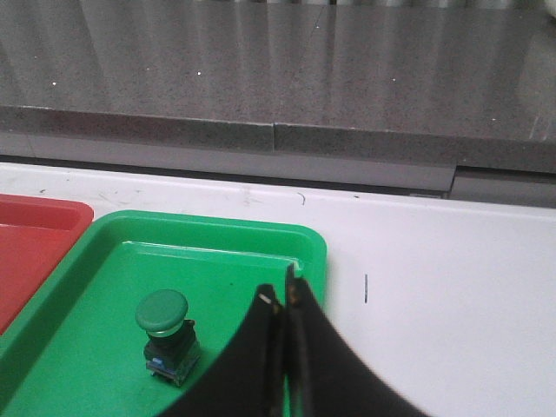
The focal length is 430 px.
Need the closer of the point at column 335, row 363 and the point at column 37, row 179 to the camera.
Answer: point at column 335, row 363
How far from the camera would you say the point at column 195, row 310 is? Give it in m. Just the number.
Answer: 0.41
Could you estimate how far the point at column 230, row 332 is from the camera? Give it in m. Just the number.
Answer: 0.39
The point at column 270, row 334 and the point at column 97, row 276: which is further from the camera?
Answer: point at column 97, row 276
The point at column 476, row 307 is how far from the camera? Give it in m. Just the number.
Answer: 0.41
distance from the point at column 335, row 363 to the point at column 230, row 332? Give it in m. Just the number.
Answer: 0.33
